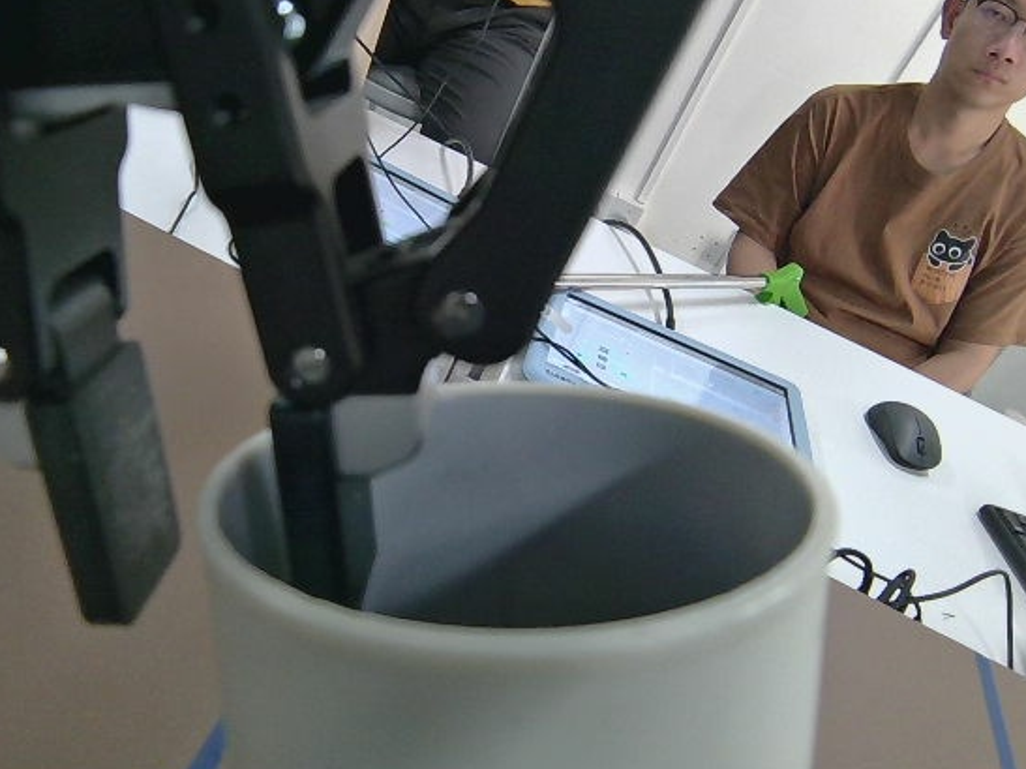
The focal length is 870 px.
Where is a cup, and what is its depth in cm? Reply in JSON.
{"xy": [529, 676], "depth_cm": 8.8}
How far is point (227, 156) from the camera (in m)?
0.10
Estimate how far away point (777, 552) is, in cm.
12.4
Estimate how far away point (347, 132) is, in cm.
12.1
